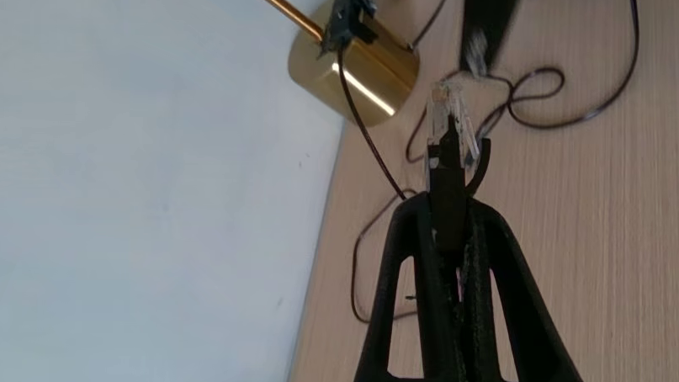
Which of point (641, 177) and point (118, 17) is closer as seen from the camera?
point (641, 177)

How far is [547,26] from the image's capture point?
1.809ft

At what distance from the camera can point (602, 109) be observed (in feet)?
1.515

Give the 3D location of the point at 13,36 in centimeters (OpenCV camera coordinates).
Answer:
(-26.3, -12.4, 48.4)

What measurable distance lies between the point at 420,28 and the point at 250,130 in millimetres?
257

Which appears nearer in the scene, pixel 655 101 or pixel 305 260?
pixel 655 101

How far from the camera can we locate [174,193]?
547 mm

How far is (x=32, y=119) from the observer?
47.9cm

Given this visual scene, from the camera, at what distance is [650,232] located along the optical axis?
38.8 cm

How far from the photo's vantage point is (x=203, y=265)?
21.70 inches

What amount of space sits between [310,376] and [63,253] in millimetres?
264

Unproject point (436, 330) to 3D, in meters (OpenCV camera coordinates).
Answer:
(0.017, 0.025, 0.094)

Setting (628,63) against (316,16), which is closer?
(628,63)

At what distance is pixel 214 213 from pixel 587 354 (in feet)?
1.236

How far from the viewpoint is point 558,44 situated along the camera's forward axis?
53.1 centimetres

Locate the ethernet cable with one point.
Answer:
(448,182)

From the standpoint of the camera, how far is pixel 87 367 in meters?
0.462

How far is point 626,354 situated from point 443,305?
33.6cm
